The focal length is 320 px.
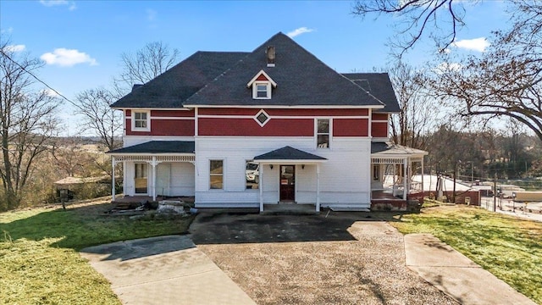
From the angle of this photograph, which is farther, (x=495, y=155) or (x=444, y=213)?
(x=495, y=155)

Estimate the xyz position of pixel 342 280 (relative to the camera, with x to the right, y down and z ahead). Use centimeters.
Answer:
(171, 306, 774)

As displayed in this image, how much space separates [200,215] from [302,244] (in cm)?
644

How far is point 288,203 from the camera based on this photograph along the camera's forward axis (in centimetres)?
1712

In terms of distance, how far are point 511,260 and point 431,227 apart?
4169 millimetres

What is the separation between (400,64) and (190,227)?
2736 cm

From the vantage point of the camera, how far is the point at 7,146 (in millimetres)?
25281

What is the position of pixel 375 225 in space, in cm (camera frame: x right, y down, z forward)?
(439, 307, 1362)

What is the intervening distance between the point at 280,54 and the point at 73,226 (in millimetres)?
13525

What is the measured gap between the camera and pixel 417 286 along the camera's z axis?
24.3 feet

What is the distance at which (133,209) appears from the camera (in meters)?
16.4

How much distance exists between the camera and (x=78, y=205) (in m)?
18.8

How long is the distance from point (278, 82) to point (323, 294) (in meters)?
12.7

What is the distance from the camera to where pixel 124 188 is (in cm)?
1888

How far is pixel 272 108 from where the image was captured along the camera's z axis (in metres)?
17.0

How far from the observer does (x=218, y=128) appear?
17.0m

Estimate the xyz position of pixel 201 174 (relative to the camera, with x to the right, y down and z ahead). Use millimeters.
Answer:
(-3657, 1175, 17000)

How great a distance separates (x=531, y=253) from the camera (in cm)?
993

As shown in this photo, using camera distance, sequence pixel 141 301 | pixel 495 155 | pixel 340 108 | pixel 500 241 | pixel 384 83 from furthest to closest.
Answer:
pixel 495 155 > pixel 384 83 > pixel 340 108 > pixel 500 241 > pixel 141 301

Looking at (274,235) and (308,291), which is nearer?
(308,291)

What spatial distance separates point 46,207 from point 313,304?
18277 mm

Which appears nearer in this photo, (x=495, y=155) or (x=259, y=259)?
(x=259, y=259)

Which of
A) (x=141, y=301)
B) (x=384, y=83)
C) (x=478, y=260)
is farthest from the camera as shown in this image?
(x=384, y=83)
